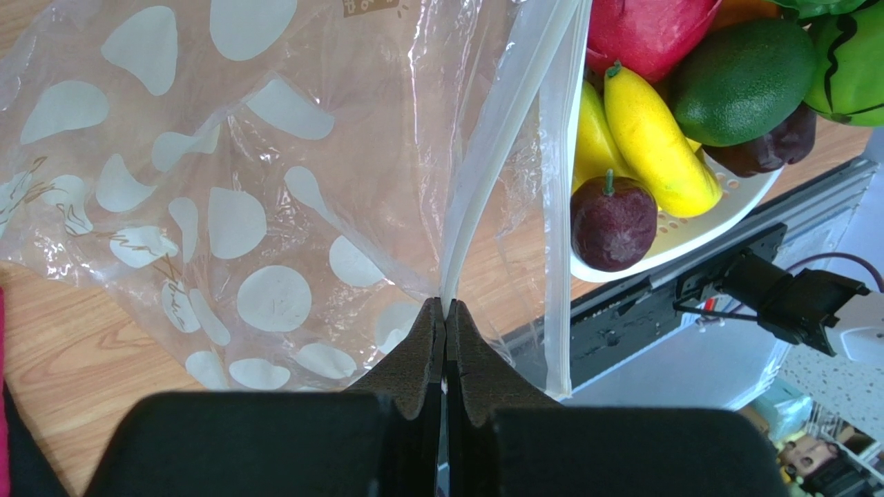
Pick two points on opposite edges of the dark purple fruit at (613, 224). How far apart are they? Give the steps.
Real span ≈ 5.7 cm
Edge pixels: (613, 177), (613, 270)
Apparent span = 270 − 177 = 93 px
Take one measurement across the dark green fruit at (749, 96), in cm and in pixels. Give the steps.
Real span ≈ 6.4 cm
Edge pixels: (722, 29), (764, 133)
Apparent span = √((764 − 722)² + (133 − 29)²) = 112 px
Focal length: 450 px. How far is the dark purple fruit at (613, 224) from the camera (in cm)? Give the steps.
Distance from the camera = focal length × real span ÷ apparent span = 450 × 5.7 ÷ 93 = 27.6 cm
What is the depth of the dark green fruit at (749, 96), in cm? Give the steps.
Distance from the camera = focal length × real span ÷ apparent span = 450 × 6.4 ÷ 112 = 25.7 cm
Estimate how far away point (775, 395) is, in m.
2.856
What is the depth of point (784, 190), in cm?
57.6
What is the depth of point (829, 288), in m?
0.491
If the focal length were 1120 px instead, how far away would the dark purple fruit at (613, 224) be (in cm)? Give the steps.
Distance from the camera = focal length × real span ÷ apparent span = 1120 × 5.7 ÷ 93 = 68.6 cm
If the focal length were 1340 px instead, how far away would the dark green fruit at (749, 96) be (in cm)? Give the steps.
Distance from the camera = focal length × real span ÷ apparent span = 1340 × 6.4 ÷ 112 = 76.6 cm
